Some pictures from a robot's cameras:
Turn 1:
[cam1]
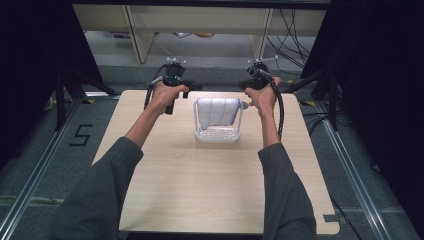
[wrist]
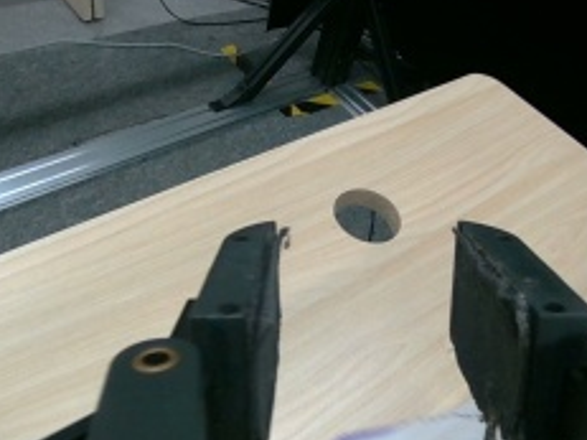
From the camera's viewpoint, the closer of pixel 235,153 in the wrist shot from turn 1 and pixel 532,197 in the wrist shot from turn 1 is pixel 532,197 in the wrist shot from turn 1.
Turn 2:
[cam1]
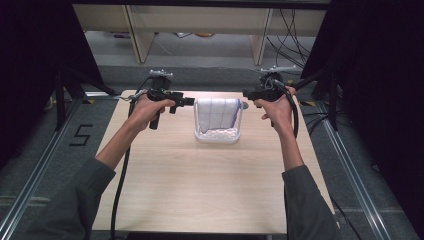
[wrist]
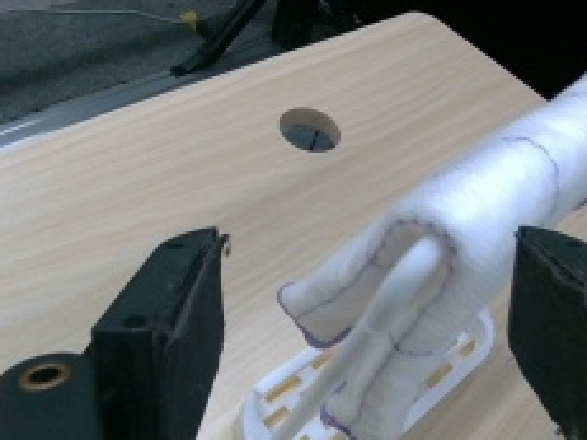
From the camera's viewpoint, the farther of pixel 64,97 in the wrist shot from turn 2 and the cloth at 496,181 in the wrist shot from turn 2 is pixel 64,97 in the wrist shot from turn 2.
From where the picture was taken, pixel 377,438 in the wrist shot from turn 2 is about 21 centimeters away.
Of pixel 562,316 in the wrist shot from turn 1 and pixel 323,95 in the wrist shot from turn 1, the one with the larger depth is pixel 323,95 in the wrist shot from turn 1.
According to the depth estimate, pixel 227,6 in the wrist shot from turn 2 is 164 centimeters from the camera.
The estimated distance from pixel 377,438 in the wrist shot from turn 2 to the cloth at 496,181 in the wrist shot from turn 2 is 12 centimeters.
